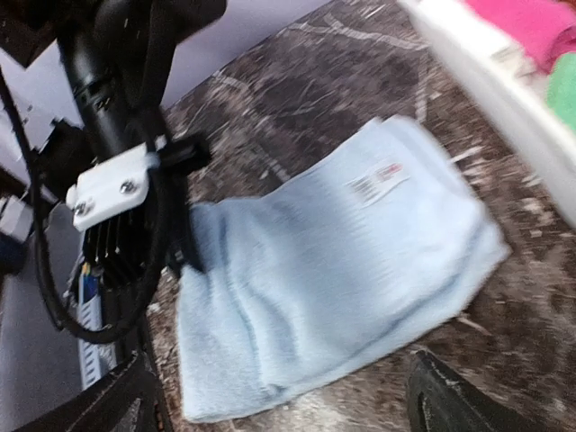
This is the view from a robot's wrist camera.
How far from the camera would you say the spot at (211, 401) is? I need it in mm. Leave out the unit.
161

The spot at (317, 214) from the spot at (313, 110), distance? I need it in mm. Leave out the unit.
144

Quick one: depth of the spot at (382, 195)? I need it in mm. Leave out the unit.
216

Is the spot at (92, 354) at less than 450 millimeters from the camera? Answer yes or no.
yes

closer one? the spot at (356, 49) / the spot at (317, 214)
spot at (317, 214)

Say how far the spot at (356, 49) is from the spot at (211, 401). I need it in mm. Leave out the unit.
407

